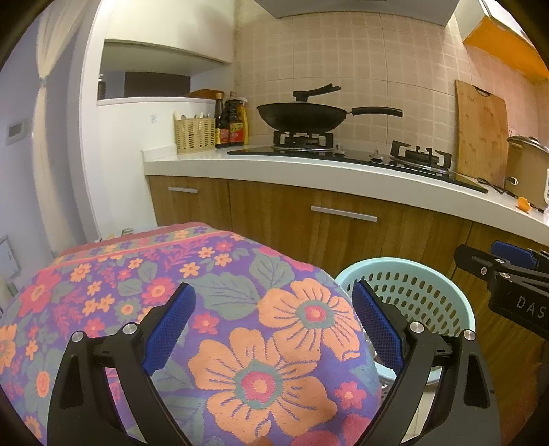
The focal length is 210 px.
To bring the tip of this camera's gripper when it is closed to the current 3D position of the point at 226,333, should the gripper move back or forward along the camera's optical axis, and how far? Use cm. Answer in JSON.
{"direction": "forward", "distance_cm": 4.9}

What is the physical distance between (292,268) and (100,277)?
0.298 metres

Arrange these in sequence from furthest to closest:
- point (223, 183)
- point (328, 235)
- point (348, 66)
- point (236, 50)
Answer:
1. point (236, 50)
2. point (348, 66)
3. point (223, 183)
4. point (328, 235)

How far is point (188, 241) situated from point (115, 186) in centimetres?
48.7

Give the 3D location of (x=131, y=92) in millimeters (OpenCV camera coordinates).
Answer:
(-1307, -1241, 1298)

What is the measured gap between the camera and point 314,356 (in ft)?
0.509

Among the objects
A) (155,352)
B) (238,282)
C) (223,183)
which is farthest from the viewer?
(223,183)

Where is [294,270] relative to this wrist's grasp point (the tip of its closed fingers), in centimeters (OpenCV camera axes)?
(2.6, 2.0, 13.7)

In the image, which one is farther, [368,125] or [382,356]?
[368,125]

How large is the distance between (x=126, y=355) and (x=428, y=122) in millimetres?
1069

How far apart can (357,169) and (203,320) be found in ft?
1.162

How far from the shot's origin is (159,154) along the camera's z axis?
69.2 cm

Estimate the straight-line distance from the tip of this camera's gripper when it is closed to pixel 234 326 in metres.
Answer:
0.094

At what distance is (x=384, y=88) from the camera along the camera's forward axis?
0.686 metres

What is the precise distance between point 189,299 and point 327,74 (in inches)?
41.12

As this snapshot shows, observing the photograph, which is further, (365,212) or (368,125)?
(368,125)

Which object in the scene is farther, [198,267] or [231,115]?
[231,115]

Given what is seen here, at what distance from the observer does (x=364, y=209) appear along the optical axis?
0.404 metres

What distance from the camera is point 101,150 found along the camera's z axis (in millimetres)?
476

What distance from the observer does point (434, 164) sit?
1.616ft

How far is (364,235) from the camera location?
1.404 ft

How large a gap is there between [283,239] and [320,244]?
0.094 m

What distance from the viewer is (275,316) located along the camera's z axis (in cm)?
20.0

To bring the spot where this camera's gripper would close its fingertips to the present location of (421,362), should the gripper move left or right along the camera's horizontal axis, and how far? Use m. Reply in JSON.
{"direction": "right", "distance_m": 0.049}

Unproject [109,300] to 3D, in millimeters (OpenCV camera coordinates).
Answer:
(-216, 95, 201)

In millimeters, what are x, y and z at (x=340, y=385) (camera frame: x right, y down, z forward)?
(52, 126, 127)

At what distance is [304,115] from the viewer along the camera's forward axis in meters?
0.569
